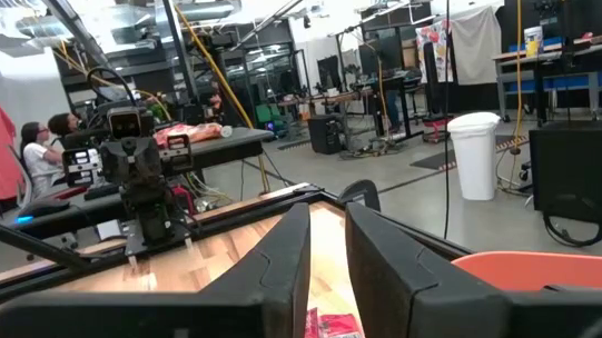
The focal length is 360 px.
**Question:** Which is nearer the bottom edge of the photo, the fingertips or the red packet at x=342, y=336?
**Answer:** The red packet at x=342, y=336

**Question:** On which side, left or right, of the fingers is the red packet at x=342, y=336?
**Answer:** Right

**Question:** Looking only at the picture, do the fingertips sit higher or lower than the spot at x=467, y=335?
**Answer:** Higher

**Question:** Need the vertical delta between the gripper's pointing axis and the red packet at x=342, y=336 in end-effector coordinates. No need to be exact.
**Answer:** Down 0.25 m

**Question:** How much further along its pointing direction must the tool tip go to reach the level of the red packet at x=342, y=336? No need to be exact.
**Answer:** 0.19 m

